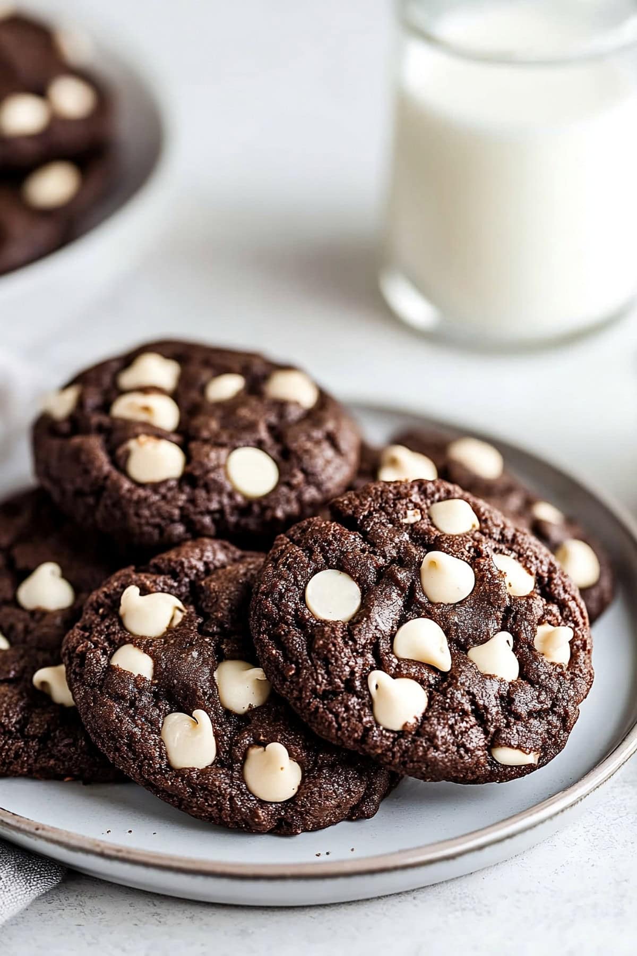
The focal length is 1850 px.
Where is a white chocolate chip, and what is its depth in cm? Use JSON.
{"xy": [147, 409], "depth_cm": 41.4}
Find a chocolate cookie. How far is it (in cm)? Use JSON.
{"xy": [426, 635], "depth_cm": 36.4}
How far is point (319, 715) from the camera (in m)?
0.36
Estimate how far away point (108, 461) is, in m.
0.41
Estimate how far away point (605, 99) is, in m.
0.49
